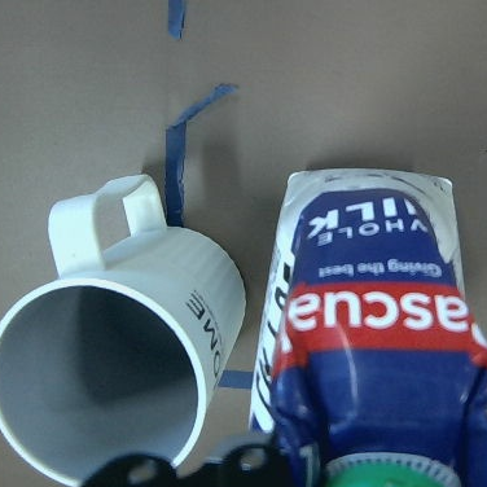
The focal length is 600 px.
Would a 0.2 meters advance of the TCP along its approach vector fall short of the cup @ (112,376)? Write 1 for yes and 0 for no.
0

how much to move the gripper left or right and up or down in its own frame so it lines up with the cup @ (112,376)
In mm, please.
It's 108 millimeters left and 45 millimeters down in the gripper's frame.

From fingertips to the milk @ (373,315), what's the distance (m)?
The gap is 0.031 meters.

